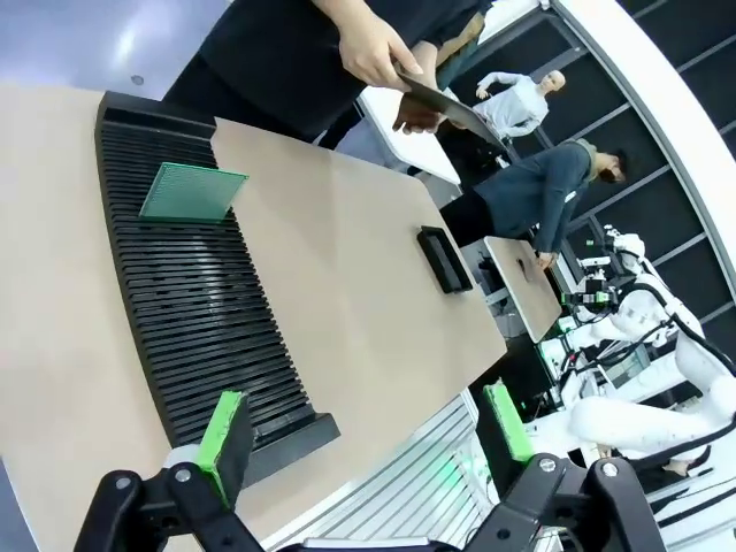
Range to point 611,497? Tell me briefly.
Point 611,497 sits about 8.0 cm away.
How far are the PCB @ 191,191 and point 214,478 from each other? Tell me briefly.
40.4 cm or so.
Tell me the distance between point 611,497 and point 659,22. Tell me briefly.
Around 543.3 cm, point to point.
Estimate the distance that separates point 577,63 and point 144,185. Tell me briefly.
roughly 499.5 cm
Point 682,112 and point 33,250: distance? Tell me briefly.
roughly 507.7 cm
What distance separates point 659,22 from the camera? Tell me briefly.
Looks like 320.7 cm.
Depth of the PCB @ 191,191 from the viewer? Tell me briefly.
Depth: 43.4 cm.
